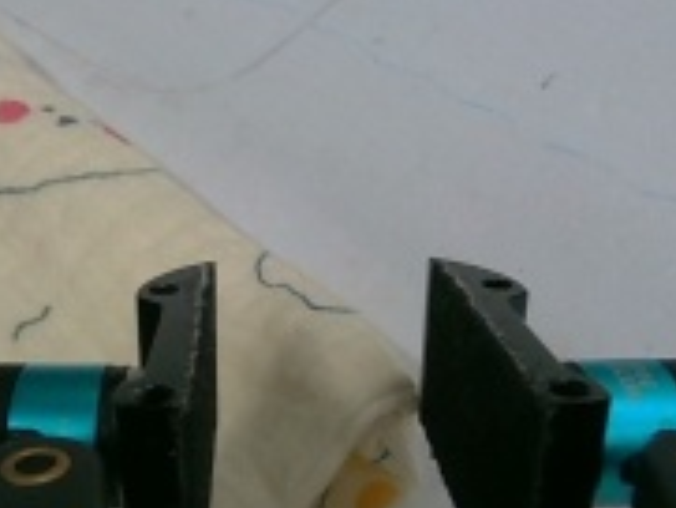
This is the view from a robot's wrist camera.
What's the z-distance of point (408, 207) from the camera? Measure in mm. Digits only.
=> 158
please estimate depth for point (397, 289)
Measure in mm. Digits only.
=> 148
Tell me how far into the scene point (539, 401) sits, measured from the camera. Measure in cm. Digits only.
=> 7
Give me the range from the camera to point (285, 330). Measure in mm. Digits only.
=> 97
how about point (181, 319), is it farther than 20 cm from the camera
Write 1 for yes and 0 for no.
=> 0
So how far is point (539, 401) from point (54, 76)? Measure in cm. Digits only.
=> 16
